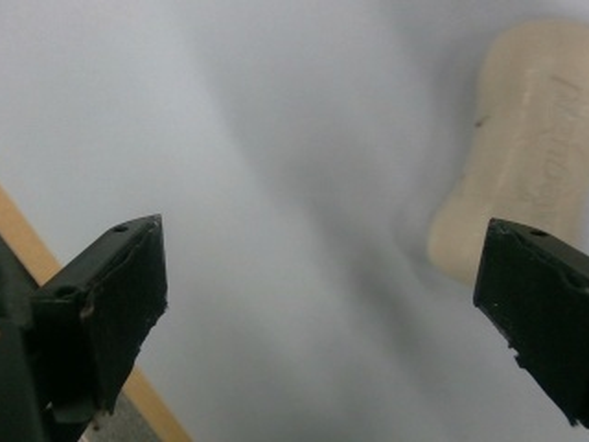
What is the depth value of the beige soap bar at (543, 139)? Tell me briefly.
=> 128 mm or so.
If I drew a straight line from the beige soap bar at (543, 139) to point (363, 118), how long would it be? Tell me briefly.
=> Around 63 mm, point to point.
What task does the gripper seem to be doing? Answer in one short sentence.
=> It seems to be reaching, with its jaws open, to pick something up from a pale surface.
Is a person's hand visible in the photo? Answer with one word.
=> No
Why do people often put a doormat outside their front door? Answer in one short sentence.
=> It lets people wipe dirt and water off their shoes before going inside.
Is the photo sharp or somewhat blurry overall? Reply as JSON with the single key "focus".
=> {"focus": "somewhat blurry"}
